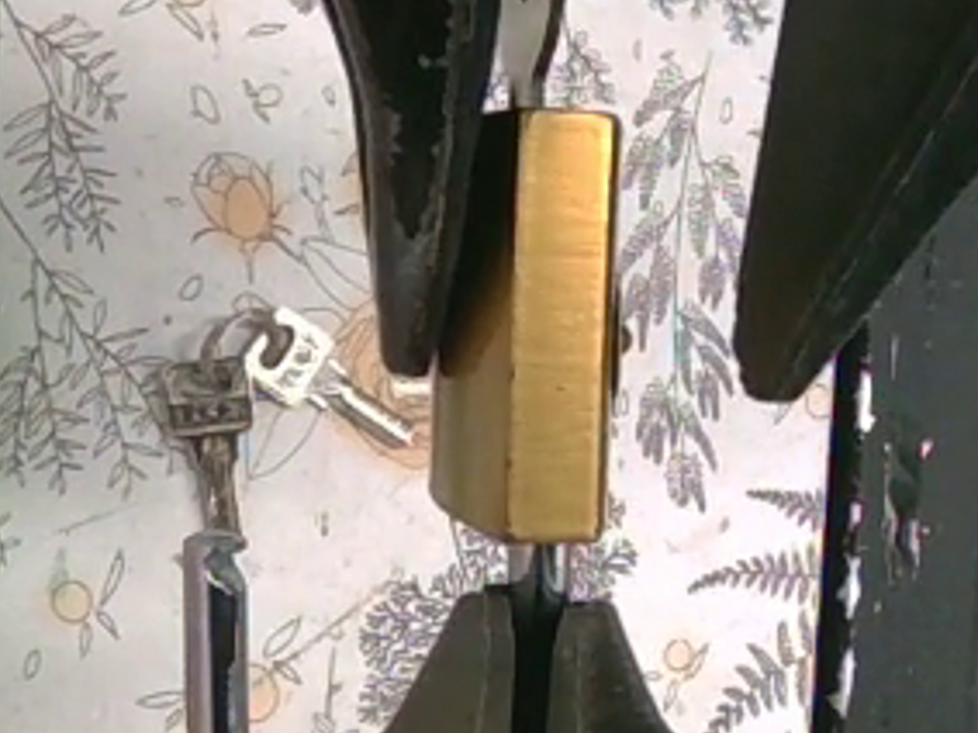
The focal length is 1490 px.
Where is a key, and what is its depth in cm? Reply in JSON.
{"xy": [292, 368], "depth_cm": 32.0}
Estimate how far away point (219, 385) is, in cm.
31.3
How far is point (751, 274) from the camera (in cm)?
15.8
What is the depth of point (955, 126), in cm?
12.3
